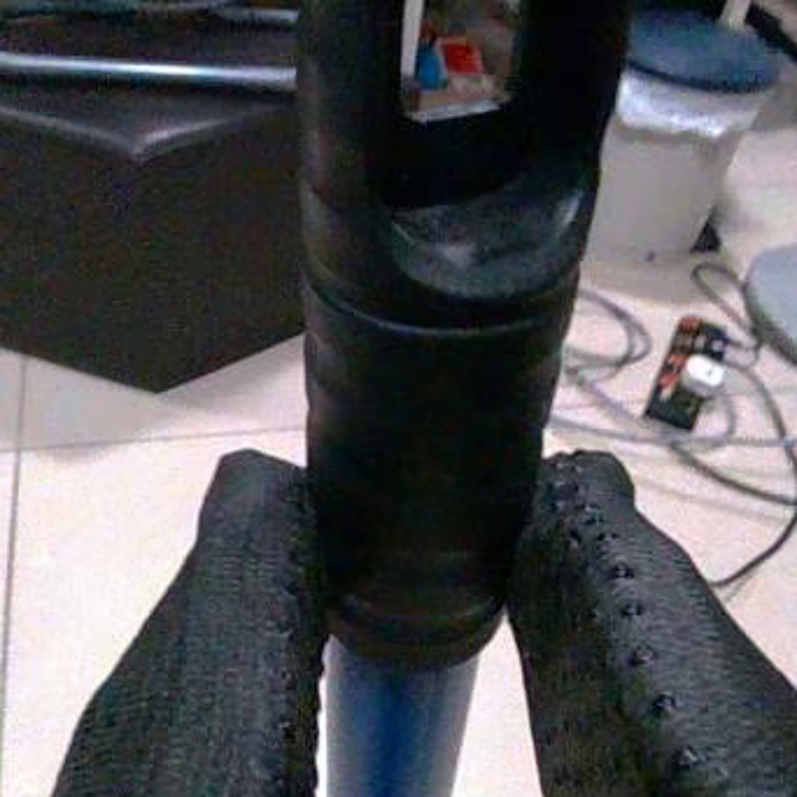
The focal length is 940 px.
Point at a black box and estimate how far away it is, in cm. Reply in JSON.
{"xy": [99, 229], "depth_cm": 96.1}
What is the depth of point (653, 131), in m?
1.265
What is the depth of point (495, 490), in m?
0.085
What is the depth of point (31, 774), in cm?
74.0
